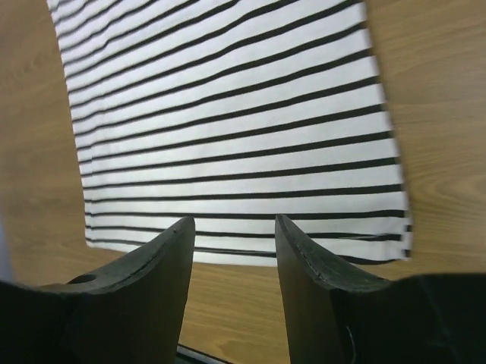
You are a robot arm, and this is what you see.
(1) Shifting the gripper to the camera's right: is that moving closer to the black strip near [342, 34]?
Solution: yes
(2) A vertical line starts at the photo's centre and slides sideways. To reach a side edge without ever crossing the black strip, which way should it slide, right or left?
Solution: left
